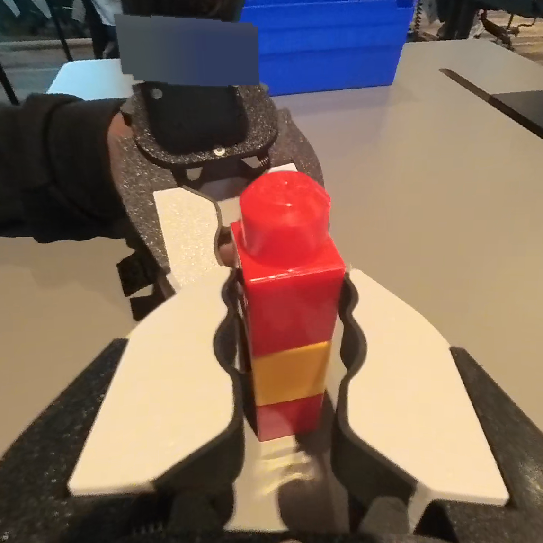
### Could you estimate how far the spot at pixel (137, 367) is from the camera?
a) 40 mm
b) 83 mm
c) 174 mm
b

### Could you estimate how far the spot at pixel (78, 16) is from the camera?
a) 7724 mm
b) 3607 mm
b

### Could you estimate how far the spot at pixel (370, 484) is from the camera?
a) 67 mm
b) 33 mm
a

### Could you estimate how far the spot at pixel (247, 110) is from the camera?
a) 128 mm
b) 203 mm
b

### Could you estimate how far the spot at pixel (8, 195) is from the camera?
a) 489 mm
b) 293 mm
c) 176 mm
b

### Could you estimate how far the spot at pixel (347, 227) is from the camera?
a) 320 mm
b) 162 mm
a

